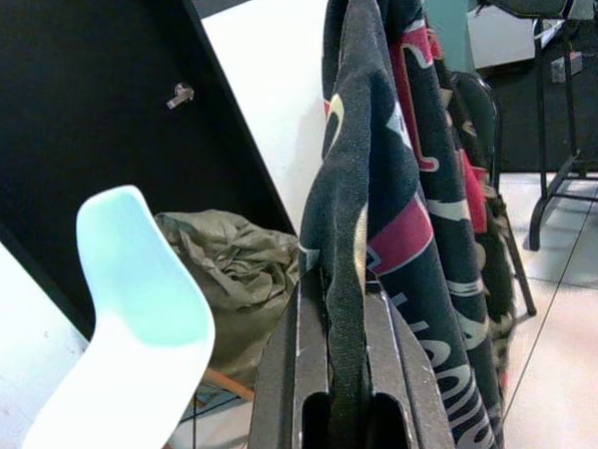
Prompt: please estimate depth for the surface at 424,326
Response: around 0.12 m

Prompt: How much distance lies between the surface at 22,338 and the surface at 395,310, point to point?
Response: around 1.12 m

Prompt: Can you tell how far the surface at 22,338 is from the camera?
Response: around 0.95 m

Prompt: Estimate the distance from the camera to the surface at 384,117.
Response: around 0.10 m

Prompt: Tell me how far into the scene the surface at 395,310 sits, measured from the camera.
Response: around 0.08 m

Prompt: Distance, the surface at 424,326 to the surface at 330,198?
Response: around 0.05 m

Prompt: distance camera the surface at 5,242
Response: around 0.92 m

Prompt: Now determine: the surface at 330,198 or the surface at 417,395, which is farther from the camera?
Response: the surface at 330,198

